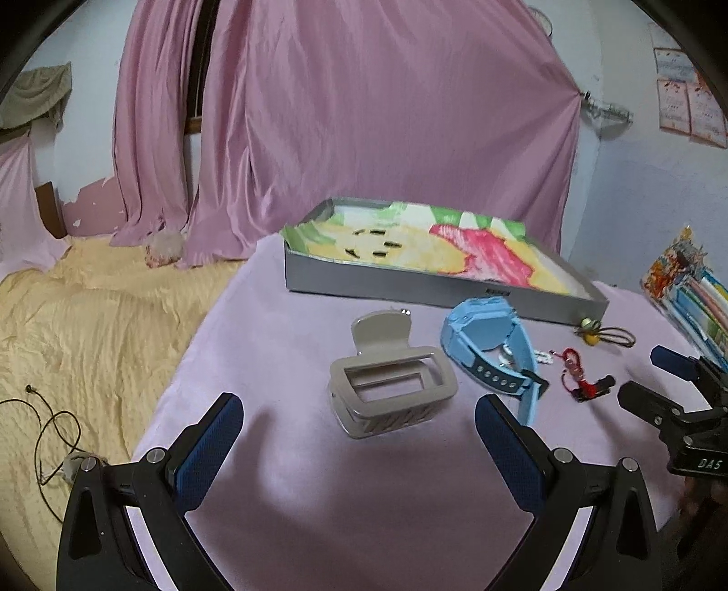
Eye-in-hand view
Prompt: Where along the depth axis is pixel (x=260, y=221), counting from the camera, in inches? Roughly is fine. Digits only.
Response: 31

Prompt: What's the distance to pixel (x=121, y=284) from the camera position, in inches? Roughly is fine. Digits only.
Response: 30

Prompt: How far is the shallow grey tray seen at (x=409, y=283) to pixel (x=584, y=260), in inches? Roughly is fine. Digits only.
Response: 58

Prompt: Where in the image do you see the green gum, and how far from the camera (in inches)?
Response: can't see any green gum

